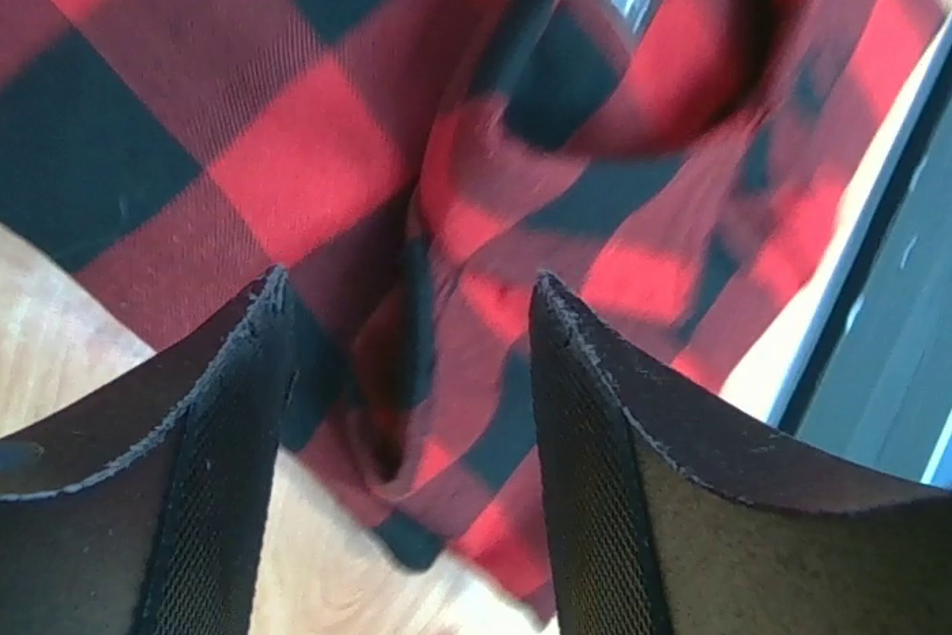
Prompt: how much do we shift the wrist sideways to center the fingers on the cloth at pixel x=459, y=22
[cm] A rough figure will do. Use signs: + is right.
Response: 1

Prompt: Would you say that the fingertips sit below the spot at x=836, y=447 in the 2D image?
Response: no

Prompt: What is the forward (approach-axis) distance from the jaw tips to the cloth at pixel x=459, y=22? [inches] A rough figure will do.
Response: 4

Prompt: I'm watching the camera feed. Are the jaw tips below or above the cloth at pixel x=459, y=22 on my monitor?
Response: below

